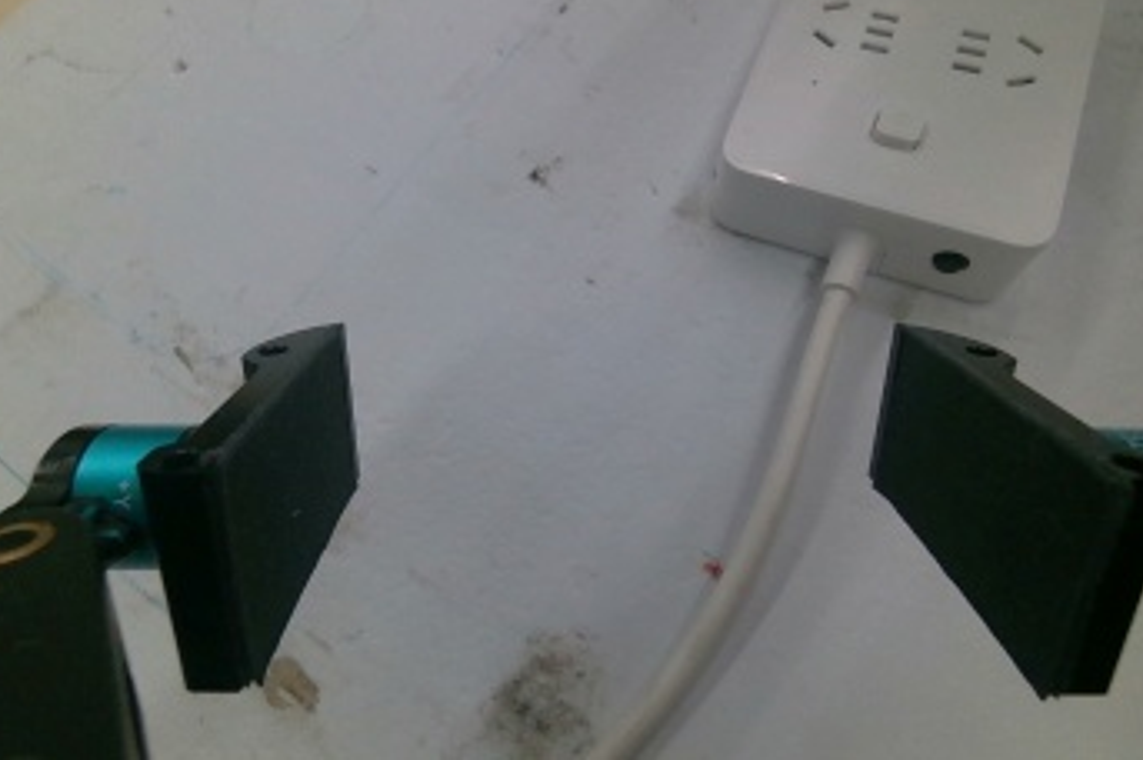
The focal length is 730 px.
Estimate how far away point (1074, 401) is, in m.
0.19
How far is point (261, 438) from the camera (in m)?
0.08
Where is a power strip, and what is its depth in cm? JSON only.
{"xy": [904, 125], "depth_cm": 19.3}
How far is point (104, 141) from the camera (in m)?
0.27
